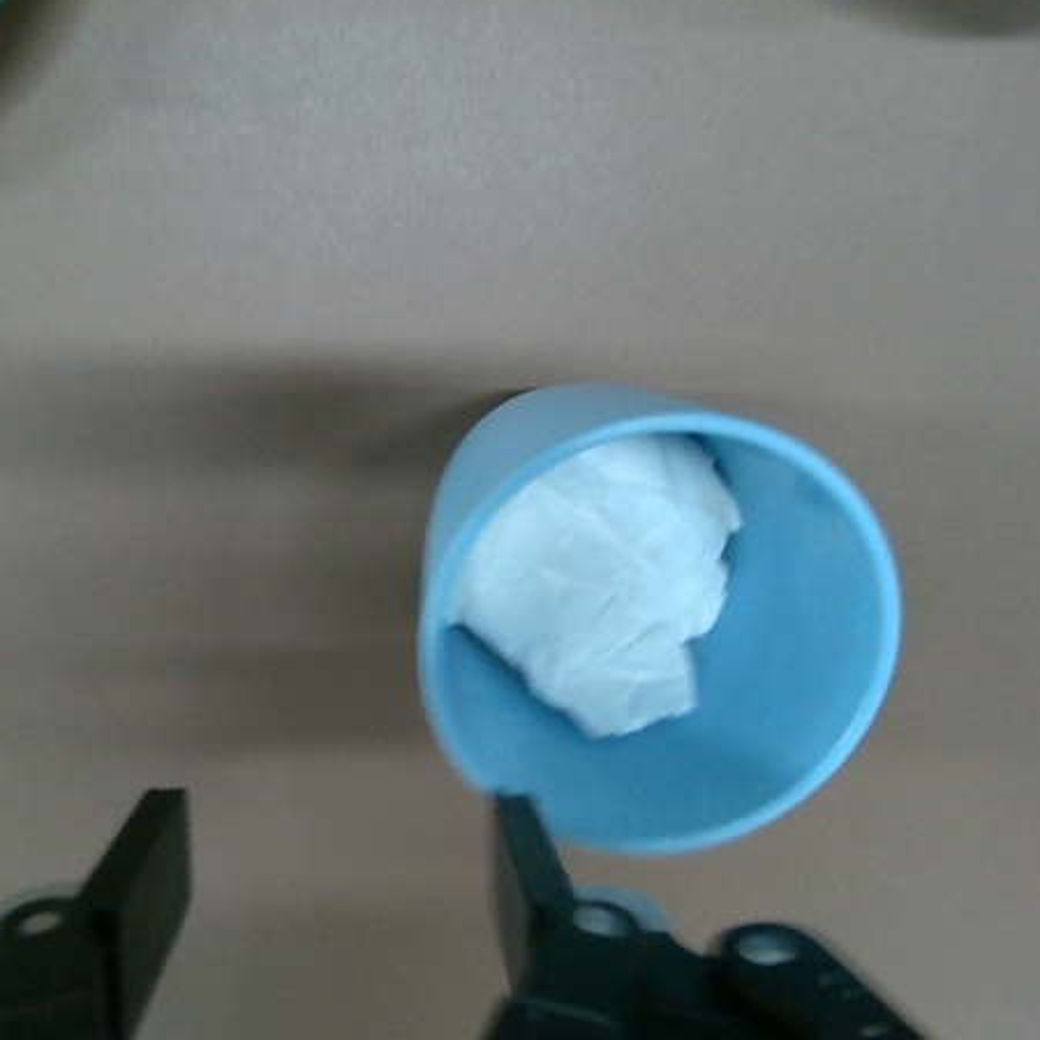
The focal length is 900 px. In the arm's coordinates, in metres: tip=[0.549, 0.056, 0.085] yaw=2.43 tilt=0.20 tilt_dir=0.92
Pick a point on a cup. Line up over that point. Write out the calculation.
Cup: pixel (780, 692)
Going straight down, the gripper lands at: (354, 619)
Error right in the image ≈ 0.078 m
Error up in the image ≈ 0.028 m (measured in the arm's xy plane; from this camera angle, the point appears below the landing spot)
Image right, in the arm's axes = (cos(yaw), sin(yaw)) = (cos(2.43), sin(2.43)) = (-0.757, 0.653)
Image up, in the arm's axes = (-sin(yaw), cos(yaw)) = (-0.653, -0.757)
Move = error right * image right + error up * image up = 0.078 * (-0.757, 0.653) + 0.028 * (-0.653, -0.757) = (-0.077, 0.030) m
Target = tip + move = (0.549, 0.056) + (-0.077, 0.030) = (0.472, 0.086) m
Distance to move = sqrt((-0.077)^2 + 0.030^2) = 0.083 m
Lined up to begin with (within 0.02 m)? 0.083 >= 0.02, so no
